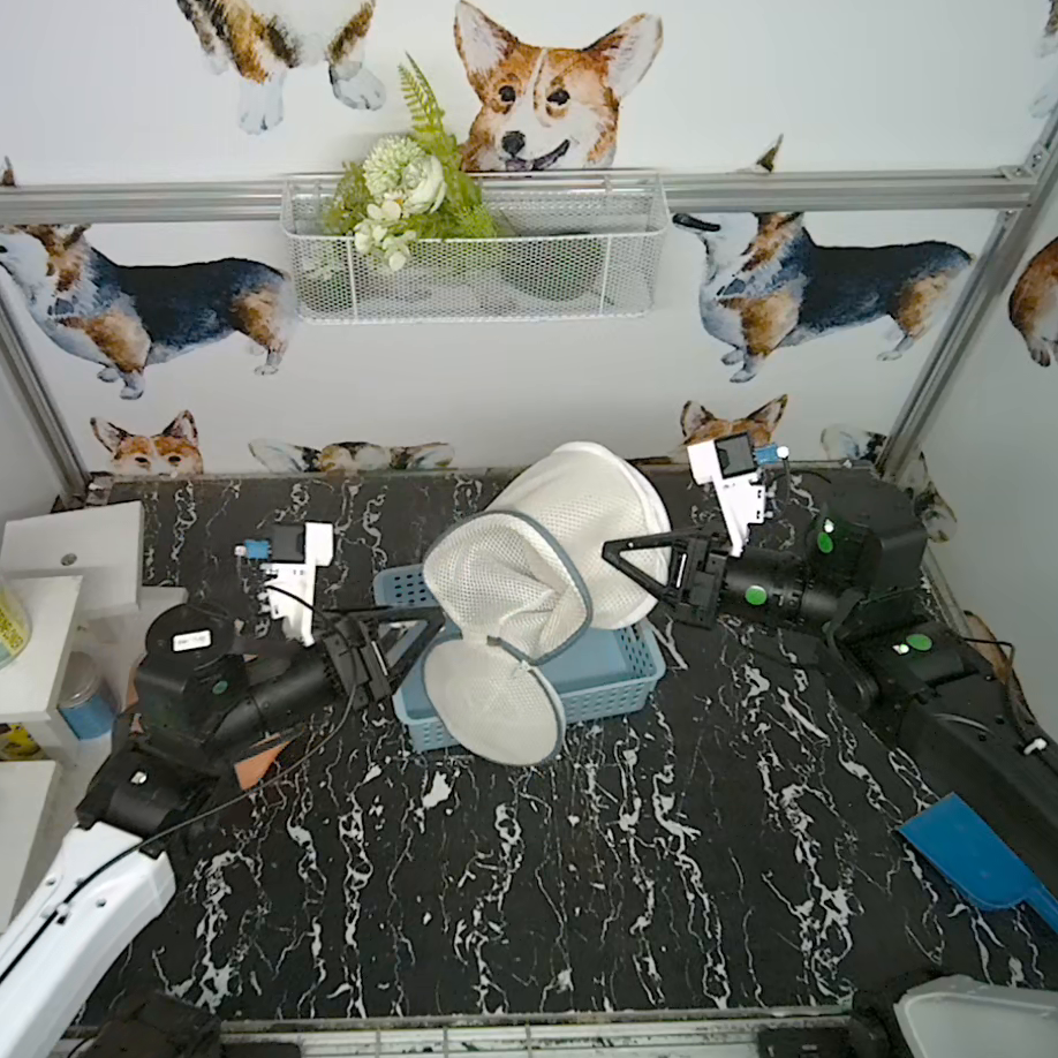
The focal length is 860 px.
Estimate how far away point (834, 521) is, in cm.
58.5
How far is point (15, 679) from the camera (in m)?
0.77
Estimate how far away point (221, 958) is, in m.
0.83
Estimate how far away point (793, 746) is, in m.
0.96
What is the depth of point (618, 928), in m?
0.84
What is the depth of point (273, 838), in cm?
90.5
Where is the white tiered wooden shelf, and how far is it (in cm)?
(17, 747), 92.7 cm
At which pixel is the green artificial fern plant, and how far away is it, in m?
(412, 188), 0.789 m
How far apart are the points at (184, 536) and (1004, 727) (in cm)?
96.9
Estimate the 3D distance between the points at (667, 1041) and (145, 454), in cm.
98.6
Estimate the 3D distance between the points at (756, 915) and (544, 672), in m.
0.34
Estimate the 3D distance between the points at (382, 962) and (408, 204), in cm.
71.5
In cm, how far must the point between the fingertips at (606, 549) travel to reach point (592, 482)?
5.9
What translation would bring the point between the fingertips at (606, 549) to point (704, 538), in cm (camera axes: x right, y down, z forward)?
6.5, -0.8, -5.5
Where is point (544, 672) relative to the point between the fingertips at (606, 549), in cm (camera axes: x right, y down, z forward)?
-4.5, 11.1, 6.1
